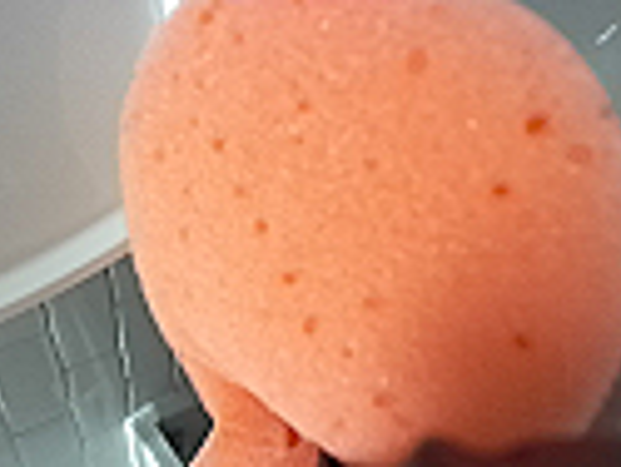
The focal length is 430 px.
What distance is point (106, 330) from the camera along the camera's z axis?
0.617 m

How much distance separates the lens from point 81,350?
1.981 feet

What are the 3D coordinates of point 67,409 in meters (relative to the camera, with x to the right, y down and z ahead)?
(-0.365, 0.265, 0.633)

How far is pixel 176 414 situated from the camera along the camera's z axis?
2.452ft

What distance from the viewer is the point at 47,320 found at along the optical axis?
54.8 cm

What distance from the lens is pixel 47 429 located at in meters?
0.625

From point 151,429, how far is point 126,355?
0.154 metres

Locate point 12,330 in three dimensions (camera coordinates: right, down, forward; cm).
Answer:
(-36.9, 12.0, 52.1)

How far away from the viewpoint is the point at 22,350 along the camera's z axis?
0.543 meters

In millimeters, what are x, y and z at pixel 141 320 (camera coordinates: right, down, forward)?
(-257, 132, 650)

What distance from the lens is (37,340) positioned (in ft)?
1.805

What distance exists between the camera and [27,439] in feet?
2.001

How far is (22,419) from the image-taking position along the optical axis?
0.588m
